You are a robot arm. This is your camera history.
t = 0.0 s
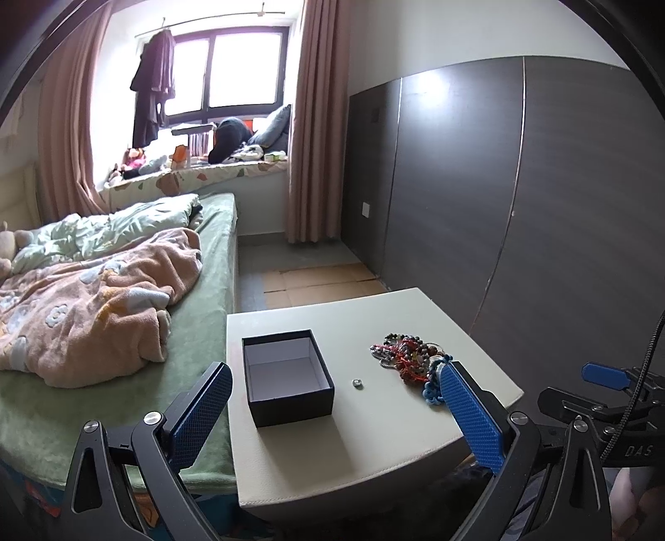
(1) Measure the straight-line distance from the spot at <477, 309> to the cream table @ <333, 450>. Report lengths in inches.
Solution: 30.3
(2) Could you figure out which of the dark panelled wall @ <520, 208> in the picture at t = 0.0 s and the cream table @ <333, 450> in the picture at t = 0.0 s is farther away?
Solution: dark panelled wall
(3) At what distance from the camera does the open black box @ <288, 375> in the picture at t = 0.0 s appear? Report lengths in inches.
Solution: 14.2
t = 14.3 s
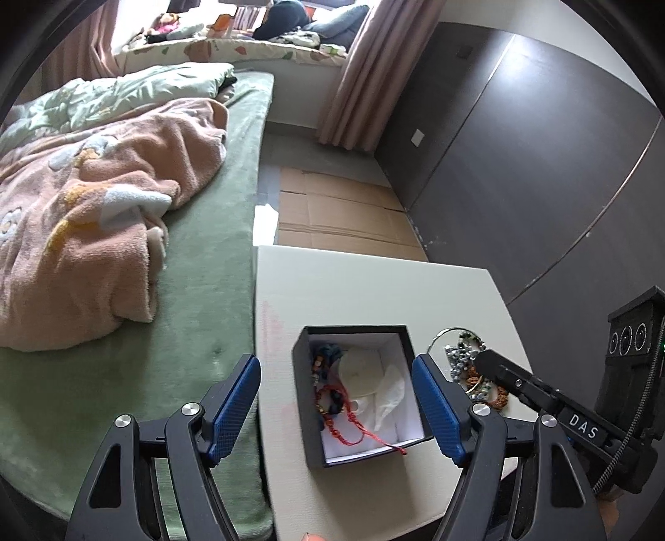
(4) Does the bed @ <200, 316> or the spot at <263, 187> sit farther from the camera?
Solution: spot at <263, 187>
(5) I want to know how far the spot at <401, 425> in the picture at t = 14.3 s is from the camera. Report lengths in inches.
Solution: 8.8
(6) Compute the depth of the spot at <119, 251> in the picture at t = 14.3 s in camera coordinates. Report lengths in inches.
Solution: 6.6
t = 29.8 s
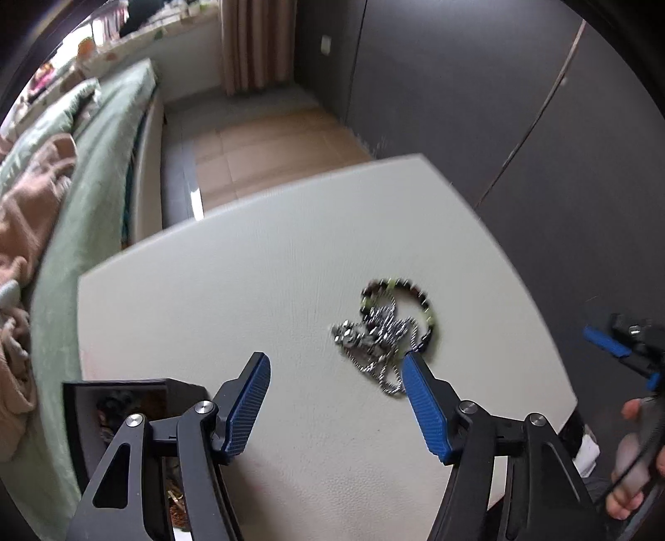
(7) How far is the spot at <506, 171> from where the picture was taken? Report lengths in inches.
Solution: 18.1
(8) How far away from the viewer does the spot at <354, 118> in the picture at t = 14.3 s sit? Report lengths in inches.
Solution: 52.2
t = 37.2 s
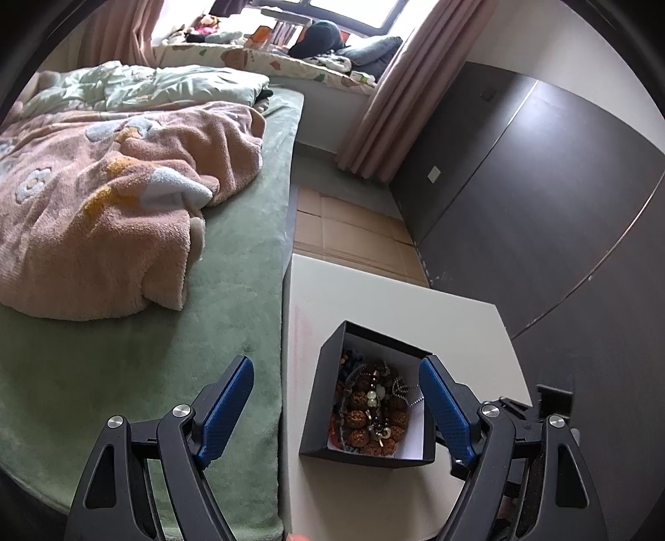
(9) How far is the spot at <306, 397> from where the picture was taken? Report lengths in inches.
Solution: 8.9
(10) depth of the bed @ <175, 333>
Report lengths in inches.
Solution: 8.2
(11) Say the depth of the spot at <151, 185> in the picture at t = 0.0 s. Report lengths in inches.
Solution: 54.5
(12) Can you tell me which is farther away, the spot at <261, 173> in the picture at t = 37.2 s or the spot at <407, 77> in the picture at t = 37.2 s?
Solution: spot at <407, 77> in the picture at t = 37.2 s
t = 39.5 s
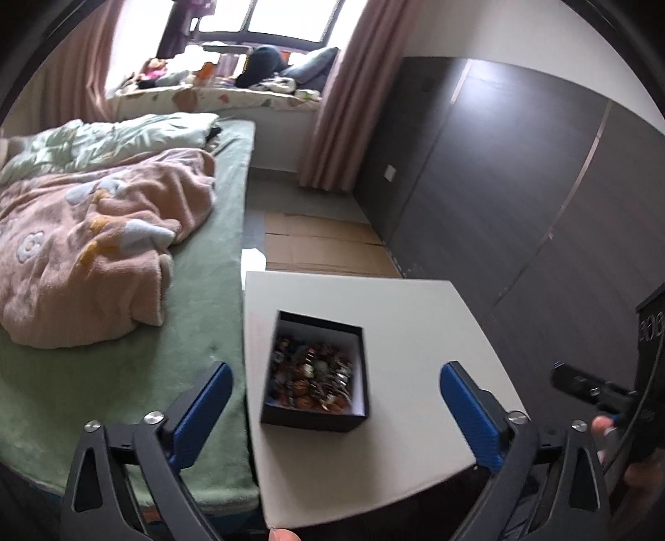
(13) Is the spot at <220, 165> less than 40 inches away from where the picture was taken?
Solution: yes
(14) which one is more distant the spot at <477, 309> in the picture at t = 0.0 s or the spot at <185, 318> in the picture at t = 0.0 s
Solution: spot at <477, 309> in the picture at t = 0.0 s
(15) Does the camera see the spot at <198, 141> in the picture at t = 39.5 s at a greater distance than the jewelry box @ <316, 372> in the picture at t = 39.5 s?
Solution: yes
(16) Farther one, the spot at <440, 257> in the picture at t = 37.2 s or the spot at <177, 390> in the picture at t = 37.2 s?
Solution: spot at <440, 257> in the picture at t = 37.2 s
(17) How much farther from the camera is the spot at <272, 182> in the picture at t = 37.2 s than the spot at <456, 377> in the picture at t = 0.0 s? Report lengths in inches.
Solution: 13.6
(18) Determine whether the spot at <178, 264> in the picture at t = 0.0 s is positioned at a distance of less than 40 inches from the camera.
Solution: yes
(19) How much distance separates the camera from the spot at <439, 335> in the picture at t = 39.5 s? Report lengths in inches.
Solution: 16.5
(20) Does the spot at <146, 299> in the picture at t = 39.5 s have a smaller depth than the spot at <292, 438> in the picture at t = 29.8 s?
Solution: no
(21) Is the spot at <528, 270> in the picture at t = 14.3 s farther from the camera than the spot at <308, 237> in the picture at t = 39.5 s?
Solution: no
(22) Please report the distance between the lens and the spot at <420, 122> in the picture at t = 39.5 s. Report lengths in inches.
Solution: 43.8
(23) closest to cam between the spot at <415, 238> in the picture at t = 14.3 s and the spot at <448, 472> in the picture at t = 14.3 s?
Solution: spot at <448, 472> in the picture at t = 14.3 s
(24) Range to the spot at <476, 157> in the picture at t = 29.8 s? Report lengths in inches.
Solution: 20.6
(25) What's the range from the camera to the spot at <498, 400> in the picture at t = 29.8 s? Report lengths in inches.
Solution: 6.8
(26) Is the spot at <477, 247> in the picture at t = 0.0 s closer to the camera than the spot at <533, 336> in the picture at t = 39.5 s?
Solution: no
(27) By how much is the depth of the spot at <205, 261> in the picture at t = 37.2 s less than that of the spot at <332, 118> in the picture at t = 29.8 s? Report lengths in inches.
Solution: 31.0
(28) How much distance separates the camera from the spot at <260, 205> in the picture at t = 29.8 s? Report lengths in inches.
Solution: 9.1
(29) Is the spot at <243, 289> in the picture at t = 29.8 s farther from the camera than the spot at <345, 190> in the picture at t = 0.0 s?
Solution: no
